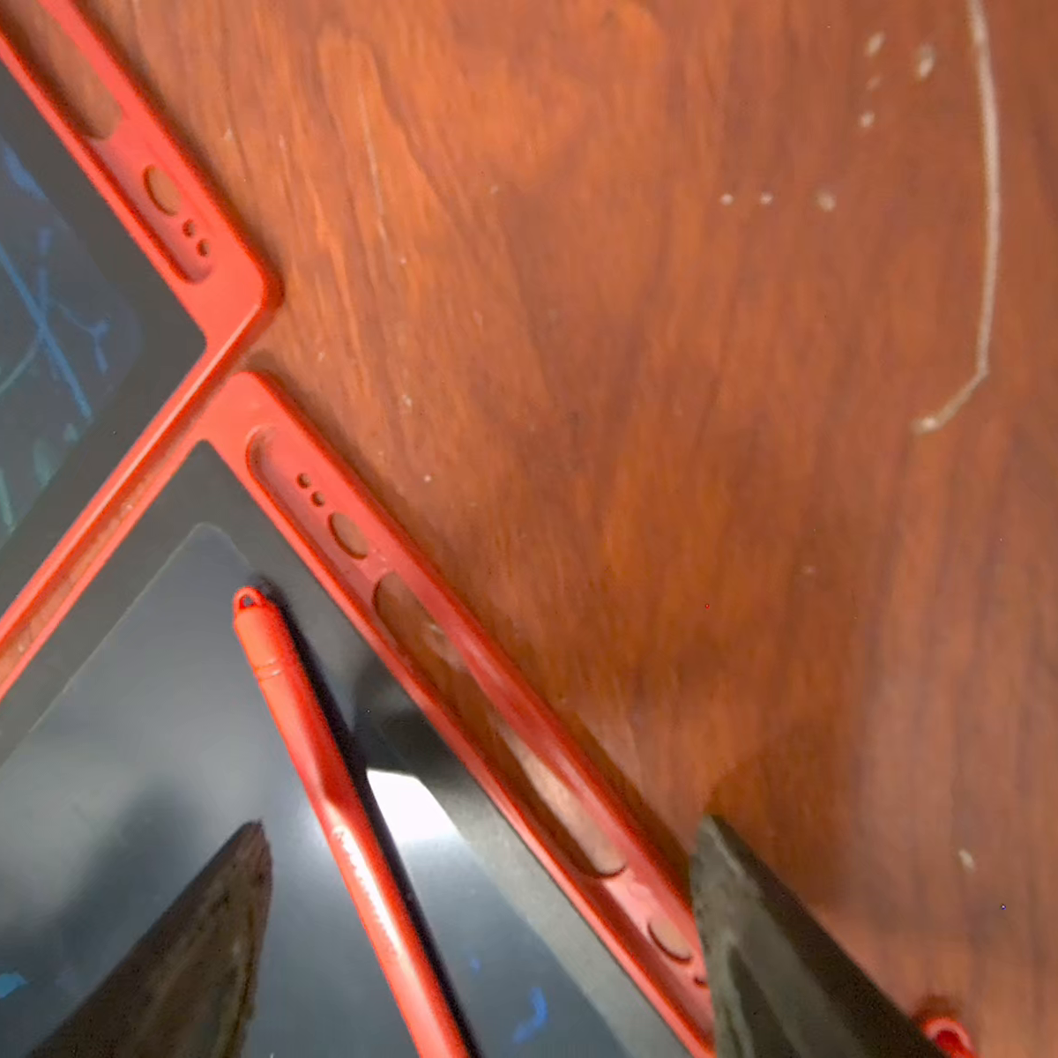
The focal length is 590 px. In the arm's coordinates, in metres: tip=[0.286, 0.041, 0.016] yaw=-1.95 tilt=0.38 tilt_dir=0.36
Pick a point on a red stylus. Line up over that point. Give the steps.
Red stylus: pixel (339, 807)
Going straight down, the gripper lands at: (503, 833)
Gap right in the image ≈ -0.029 m
Gap up in the image ≈ 0.002 m
Image right, in the arm's axes = (cos(yaw), sin(yaw)) = (cos(-1.95), sin(-1.95)) = (-0.370, -0.929)
Image up, in the arm's axes = (-sin(yaw), cos(yaw)) = (0.929, -0.370)
Move = gap right × image right + gap up × image up = -0.029 × (-0.370, -0.929) + 0.002 × (0.929, -0.370) = (0.013, 0.026) m
Goal = tip + move = (0.286, 0.041) + (0.013, 0.026) = (0.299, 0.067) m
Length of the move = √(0.013² + 0.026²) = 0.029 m
Already lined up (within 0.02 m)? 0.029 ≥ 0.02, so no
